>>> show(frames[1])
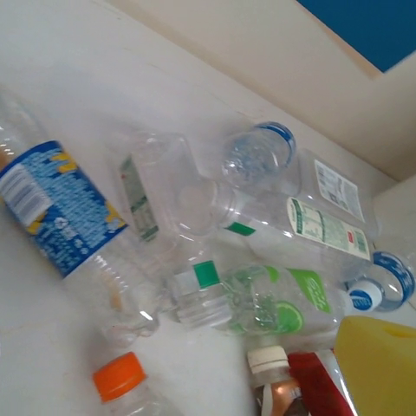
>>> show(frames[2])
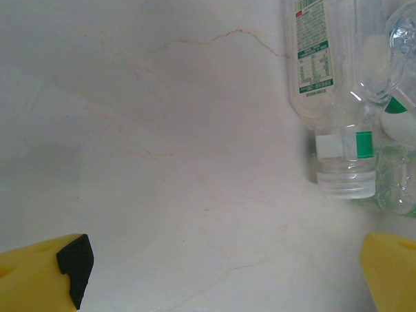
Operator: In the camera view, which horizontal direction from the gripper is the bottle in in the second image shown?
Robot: right
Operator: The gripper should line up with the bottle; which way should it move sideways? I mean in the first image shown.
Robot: left
